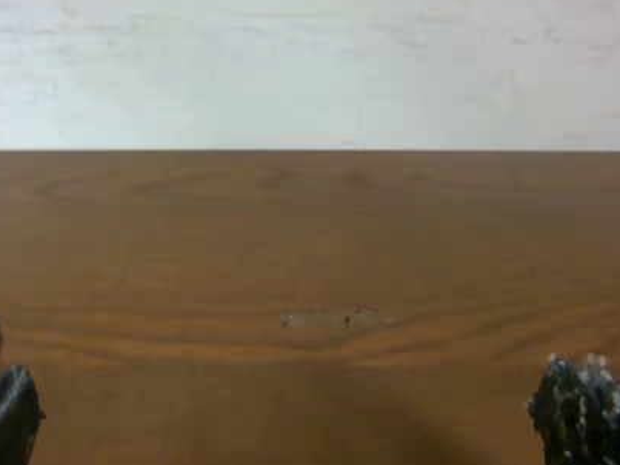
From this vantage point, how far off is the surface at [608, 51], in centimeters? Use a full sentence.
The camera is separated from the surface at [608, 51] by 58.2cm.
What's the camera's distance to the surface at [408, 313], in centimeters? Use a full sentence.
The distance between the lens and the surface at [408, 313] is 37.3cm.
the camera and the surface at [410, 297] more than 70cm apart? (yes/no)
No.
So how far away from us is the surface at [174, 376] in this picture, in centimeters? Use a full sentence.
Measured from the camera, the surface at [174, 376] is 31.1cm away.
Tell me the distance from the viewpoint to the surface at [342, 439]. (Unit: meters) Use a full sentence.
The surface at [342, 439] appears at a camera distance of 0.280m.
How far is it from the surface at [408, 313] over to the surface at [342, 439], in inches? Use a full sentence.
The distance of the surface at [408, 313] from the surface at [342, 439] is about 4.8in.
